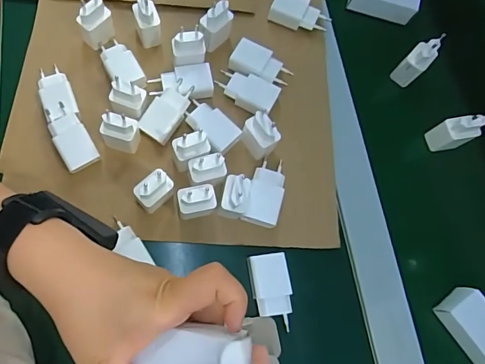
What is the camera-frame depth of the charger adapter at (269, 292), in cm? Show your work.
Edge pixels: (274, 253), (287, 332)
Physical size parallel to the image plane: about 8.6 cm
Size in the image = sqrt((287 - 274)^2 + (332 - 253)^2) = 80 px
Focal length: about 400 px
Distance = focal length * physical size / size in the image = 400 * 8.6 / 80 = 43.0 cm
